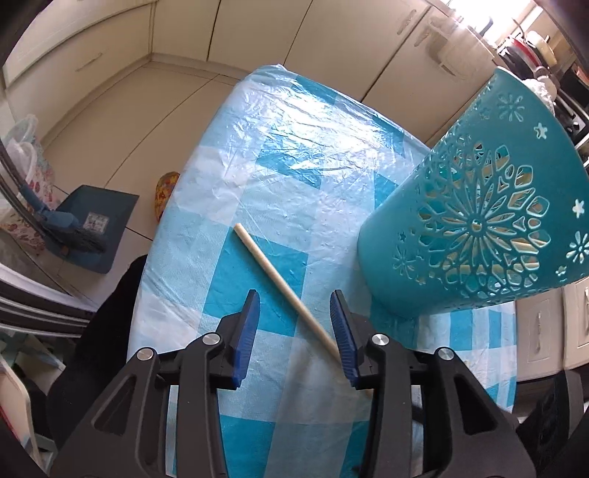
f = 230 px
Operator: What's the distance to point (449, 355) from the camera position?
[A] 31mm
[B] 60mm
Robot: [B]
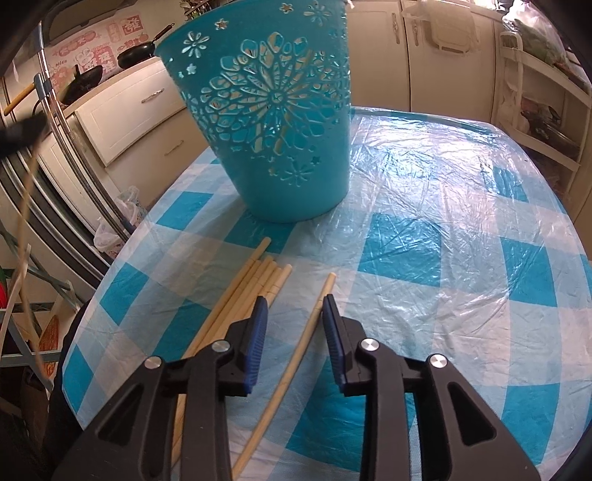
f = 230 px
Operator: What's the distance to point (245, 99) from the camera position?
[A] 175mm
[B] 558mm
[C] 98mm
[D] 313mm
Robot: [C]
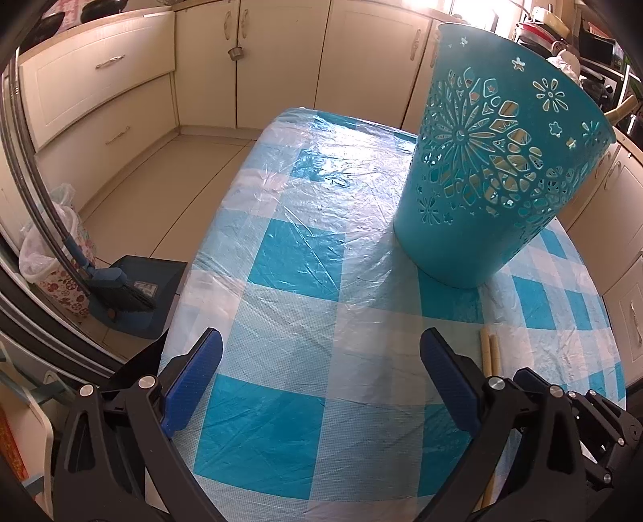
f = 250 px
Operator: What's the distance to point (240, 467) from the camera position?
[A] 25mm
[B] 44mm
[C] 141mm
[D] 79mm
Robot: [D]
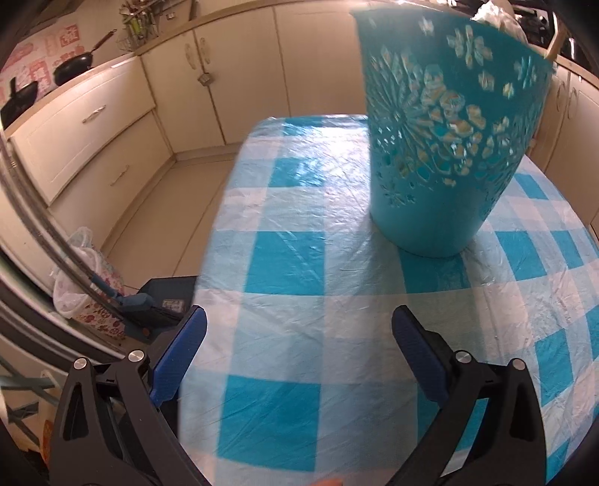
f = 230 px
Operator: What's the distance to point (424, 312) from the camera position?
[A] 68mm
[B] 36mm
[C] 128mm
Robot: [C]
